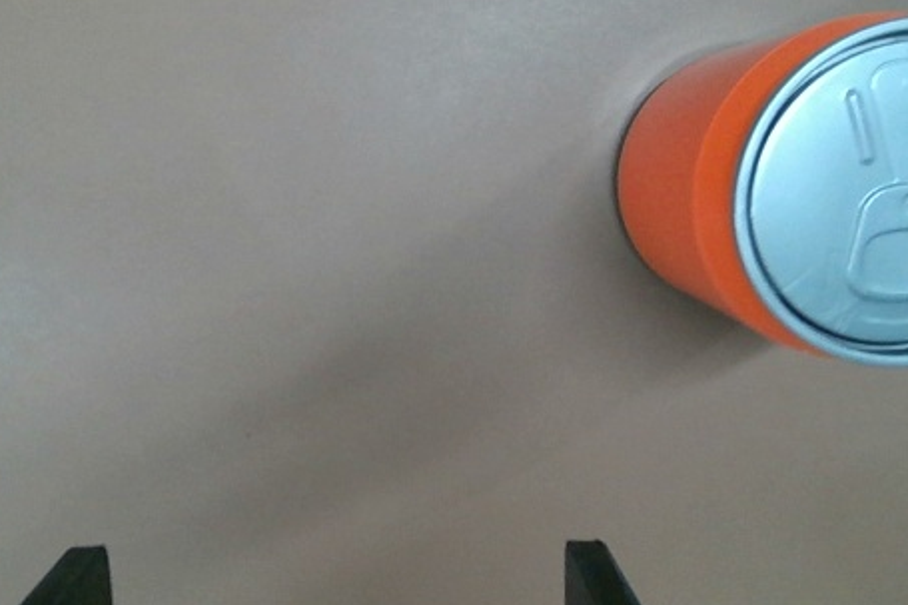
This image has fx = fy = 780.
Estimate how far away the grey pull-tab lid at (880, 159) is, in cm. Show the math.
Physical size ≈ 16.4 cm
Opposite edges: (880, 24), (880, 362)
Size in pixels = 362 - 24 = 338 px
Distance = focal length · physical size / size in pixels = 780 · 16.4 / 338 = 37.8 cm
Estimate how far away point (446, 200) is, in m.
0.556
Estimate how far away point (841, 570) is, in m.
0.591
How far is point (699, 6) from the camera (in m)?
0.523
